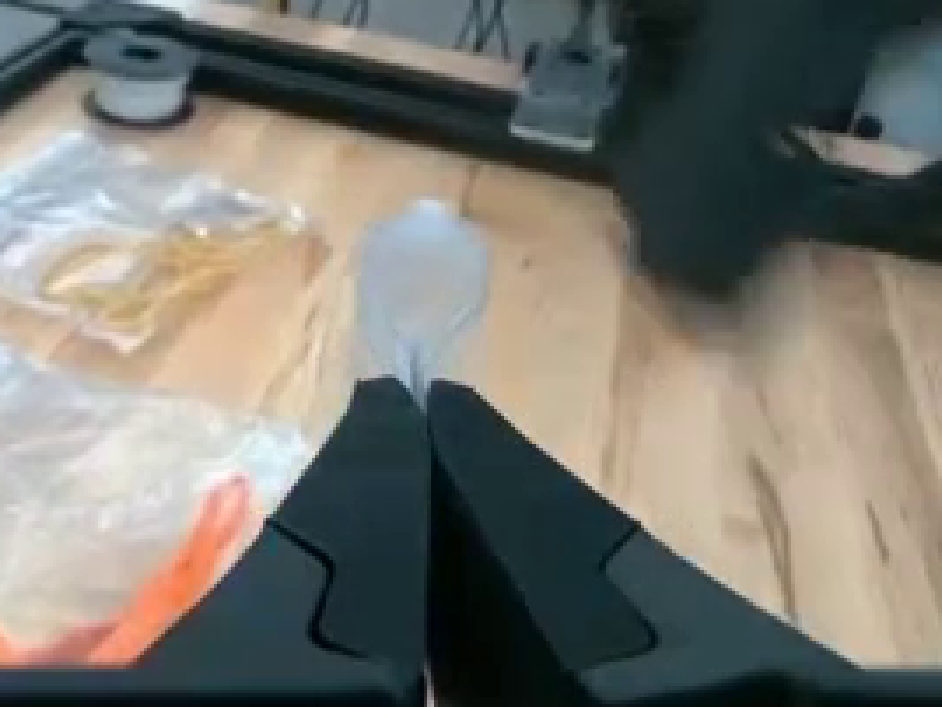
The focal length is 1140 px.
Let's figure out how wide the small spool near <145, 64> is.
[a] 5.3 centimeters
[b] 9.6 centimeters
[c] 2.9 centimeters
a

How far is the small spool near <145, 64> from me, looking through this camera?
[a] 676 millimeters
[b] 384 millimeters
a

